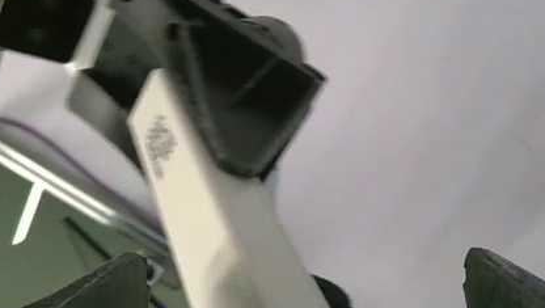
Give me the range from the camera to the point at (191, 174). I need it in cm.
It's roughly 18.2 cm from the lens.
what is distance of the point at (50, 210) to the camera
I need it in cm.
Looks like 120.6 cm.
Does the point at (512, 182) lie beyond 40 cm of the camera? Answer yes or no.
Yes
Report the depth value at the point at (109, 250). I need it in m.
0.898 m.
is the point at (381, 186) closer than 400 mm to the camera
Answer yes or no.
No
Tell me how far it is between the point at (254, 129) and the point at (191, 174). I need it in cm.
Looks like 3.9 cm.
